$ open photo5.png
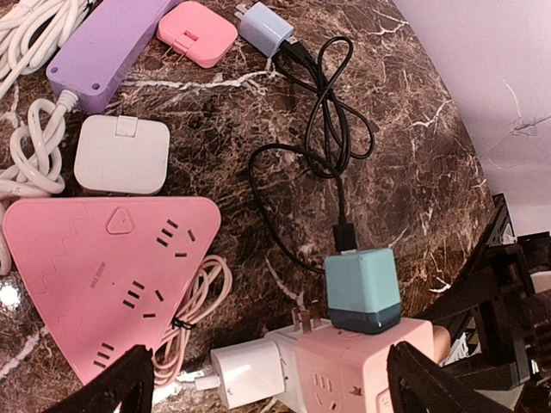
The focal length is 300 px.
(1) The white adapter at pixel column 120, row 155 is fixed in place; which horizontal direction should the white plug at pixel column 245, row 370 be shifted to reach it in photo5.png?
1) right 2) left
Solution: 2) left
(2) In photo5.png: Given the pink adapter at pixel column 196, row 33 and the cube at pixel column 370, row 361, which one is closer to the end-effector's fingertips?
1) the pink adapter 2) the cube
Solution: 2) the cube
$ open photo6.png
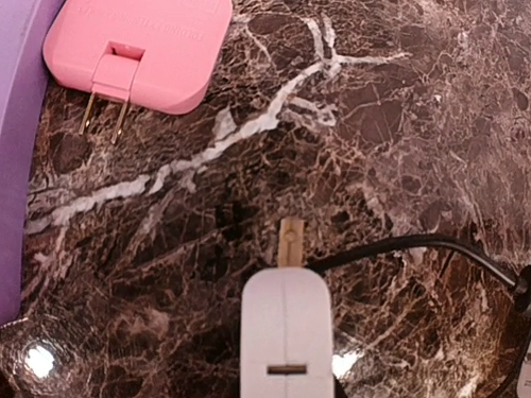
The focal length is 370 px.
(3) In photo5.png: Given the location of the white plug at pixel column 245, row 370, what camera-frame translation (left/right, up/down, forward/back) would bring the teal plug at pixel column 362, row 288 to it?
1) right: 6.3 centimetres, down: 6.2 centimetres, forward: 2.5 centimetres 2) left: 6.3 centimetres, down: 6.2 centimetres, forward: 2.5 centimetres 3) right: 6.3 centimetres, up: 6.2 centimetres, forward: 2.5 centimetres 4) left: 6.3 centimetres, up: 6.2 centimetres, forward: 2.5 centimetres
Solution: 2) left: 6.3 centimetres, down: 6.2 centimetres, forward: 2.5 centimetres
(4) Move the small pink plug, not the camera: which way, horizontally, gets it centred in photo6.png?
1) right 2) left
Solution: 1) right
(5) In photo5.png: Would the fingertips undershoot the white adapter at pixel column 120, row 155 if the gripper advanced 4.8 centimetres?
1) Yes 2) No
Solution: 1) Yes
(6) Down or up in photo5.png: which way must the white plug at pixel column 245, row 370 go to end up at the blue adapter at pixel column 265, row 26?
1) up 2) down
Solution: 1) up
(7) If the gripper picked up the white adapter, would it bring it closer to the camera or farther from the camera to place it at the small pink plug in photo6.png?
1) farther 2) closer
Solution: 1) farther
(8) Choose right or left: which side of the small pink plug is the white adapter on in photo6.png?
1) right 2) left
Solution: 1) right
